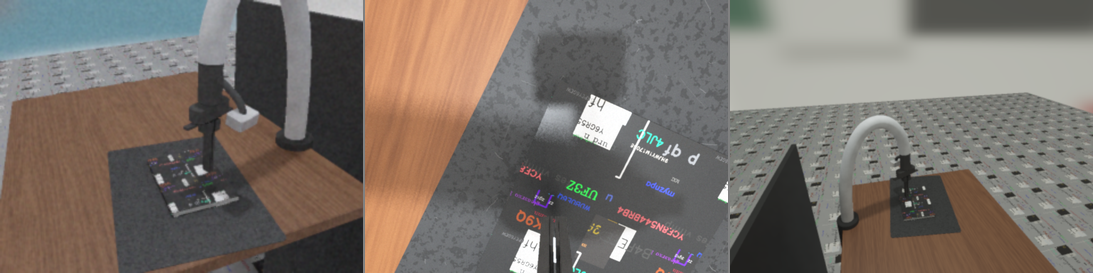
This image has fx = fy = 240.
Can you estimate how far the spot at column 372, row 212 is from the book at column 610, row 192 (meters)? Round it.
0.17
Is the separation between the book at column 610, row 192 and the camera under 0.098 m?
No
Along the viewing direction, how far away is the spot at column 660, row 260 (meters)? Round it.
0.16
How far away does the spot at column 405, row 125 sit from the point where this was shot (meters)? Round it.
0.16
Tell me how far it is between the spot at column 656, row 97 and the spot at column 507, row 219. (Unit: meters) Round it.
0.13
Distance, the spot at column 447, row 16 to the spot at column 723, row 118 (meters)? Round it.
0.19
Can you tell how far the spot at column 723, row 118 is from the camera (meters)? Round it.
0.16
